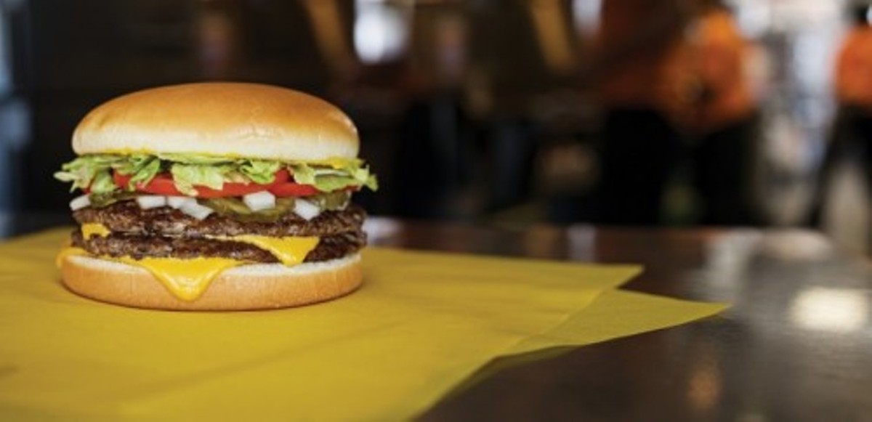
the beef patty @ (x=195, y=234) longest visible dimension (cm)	10.4
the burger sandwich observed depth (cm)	55.8
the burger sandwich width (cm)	10.9
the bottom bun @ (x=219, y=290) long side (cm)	10.6
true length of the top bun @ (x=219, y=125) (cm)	9.8
